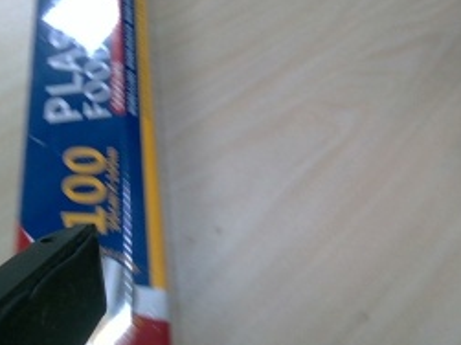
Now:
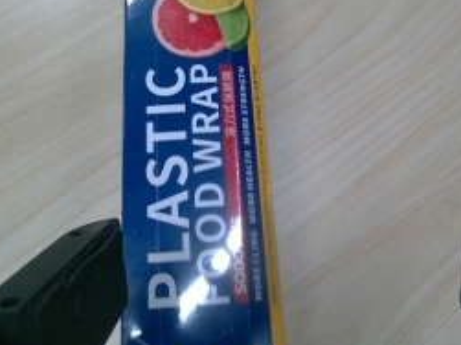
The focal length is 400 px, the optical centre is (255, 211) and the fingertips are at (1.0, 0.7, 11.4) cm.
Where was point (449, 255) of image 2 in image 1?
[326, 141]
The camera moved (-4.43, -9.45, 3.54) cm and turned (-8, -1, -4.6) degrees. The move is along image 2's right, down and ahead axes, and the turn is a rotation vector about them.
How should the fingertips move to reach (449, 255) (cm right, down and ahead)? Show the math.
In image 1: (326, 141)
Lens distortion: small
Without the rotation = (326, 141) rotated by (8, 1, 4.6) degrees = (344, 88)
Shift in y = 88 - 255 = -167 px
Pixels from centre = 88 - 211 = -123 px
Depth = (focal length * move down - pixels from centre * move ahead) / shift = (400 * (-9.45) - (-123) * 3.54) / (-167) = (-3780 - (-435.42)) / (-167) = -3344.58 / (-167) = 20.0 cm
Right of the camera = (x - centre x) * depth / focal length = (449 - 255) * 20.0 / 400 = 9.7 cm
Down from the camera = (y - centre y) * depth / focal length = (255 - 211) * 20.0 / 400 = 2.2 cm
Offset = (right, down, depth) - fingertips = (9.7, 2.2, 20.0) - (1.0, 0.7, 11.4) = (8.7, 1.5, 8.6) cm
Between the fingers? no
